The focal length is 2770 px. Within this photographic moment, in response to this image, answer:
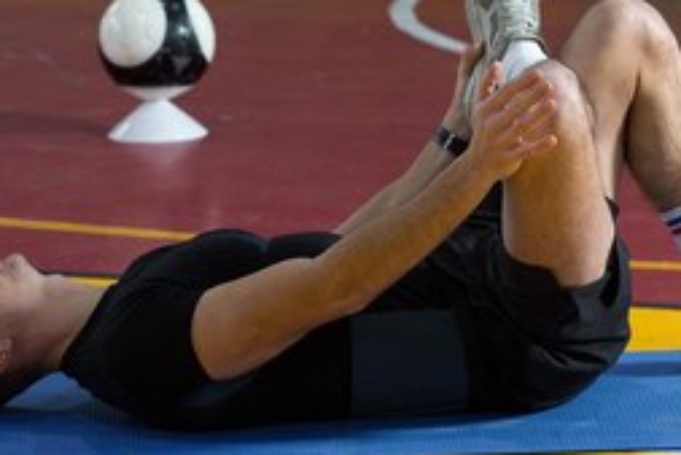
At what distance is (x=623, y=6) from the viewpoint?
5.70 m

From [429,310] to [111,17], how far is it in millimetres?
3179

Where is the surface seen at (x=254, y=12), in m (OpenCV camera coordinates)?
(-0.33, -0.82, 10.59)

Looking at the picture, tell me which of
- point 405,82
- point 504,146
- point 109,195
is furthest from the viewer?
point 405,82

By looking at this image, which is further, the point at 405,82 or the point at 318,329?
the point at 405,82

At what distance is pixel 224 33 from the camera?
10163mm

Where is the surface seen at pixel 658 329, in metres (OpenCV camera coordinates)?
(0.72, 0.23, 6.28)

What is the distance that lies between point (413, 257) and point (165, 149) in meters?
3.31

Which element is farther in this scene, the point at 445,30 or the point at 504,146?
the point at 445,30

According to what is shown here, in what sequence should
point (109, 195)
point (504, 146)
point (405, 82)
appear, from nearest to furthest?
point (504, 146)
point (109, 195)
point (405, 82)

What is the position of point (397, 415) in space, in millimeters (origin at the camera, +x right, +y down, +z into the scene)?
(113, 377, 5577)

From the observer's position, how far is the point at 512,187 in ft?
16.9

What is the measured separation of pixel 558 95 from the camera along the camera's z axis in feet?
16.6

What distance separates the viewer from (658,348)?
240 inches

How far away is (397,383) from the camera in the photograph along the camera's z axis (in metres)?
5.46

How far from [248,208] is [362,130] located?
986mm

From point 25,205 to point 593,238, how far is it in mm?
2774

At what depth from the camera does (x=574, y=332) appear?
528cm

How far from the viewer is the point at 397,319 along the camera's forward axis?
5.40 metres

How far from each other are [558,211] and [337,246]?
0.42 m

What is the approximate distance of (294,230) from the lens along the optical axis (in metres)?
7.23

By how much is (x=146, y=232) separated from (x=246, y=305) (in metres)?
2.16

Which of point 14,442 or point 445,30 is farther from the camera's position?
point 445,30
